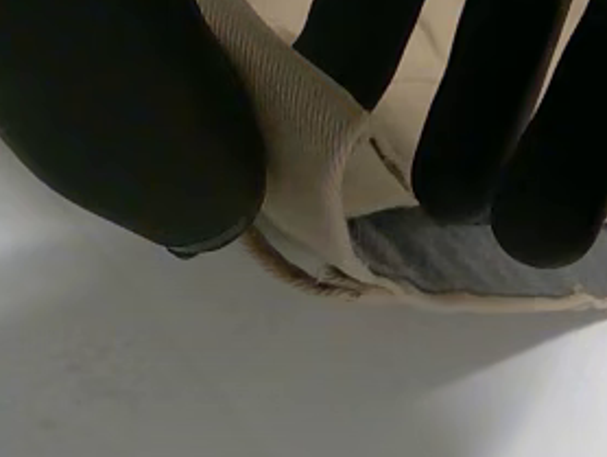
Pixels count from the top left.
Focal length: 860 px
Need to know the nearer one: the spot at x=195, y=427 or the spot at x=282, y=331. Reply in plain English.
Answer:
The spot at x=195, y=427 is closer to the camera.
Which of the spot at x=188, y=315 and the spot at x=603, y=379 is the camera farther from? Reply in plain English.
Answer:
The spot at x=603, y=379 lies farther out.
Of the spot at x=267, y=322 and the spot at x=557, y=399, which has the smaller depth? Reply in plain English.
Answer:
The spot at x=267, y=322 is closer to the camera.
Give me the direct distance from the spot at x=267, y=322 to the spot at x=282, y=331. Reply in plain English.
Answer:
roughly 0.4 cm
How far is the spot at x=488, y=381 from where the picture was taken? Reply in plain English.
Answer:
It's about 21.6 cm away.
For the log: distance between the spot at x=195, y=427 and the spot at x=188, y=315? Reply in plain English.
Answer:
Close to 2.6 cm.
Work out how far the spot at x=557, y=399 is from the spot at x=603, y=379. Reply in plain English.
Answer:
Straight line: 2.6 cm.
